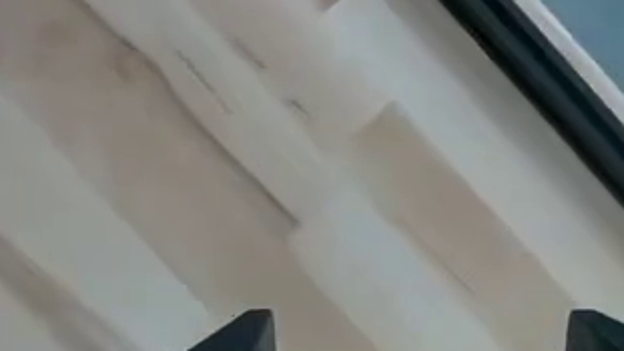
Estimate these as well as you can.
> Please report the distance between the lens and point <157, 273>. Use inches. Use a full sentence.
Relative to the camera, point <157, 273> sits at a depth of 11.7 inches.
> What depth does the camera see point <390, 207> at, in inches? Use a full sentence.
From the lens, point <390, 207> is about 12.2 inches away.
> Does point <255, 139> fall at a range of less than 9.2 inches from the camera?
No
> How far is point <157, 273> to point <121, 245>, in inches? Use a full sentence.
In the real scene, point <157, 273> and point <121, 245> are separated by 0.8 inches, point to point.
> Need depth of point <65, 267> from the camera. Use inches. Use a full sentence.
Measured from the camera, point <65, 267> is 11.7 inches away.
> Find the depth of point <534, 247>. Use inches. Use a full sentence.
The camera sees point <534, 247> at a depth of 12.3 inches.
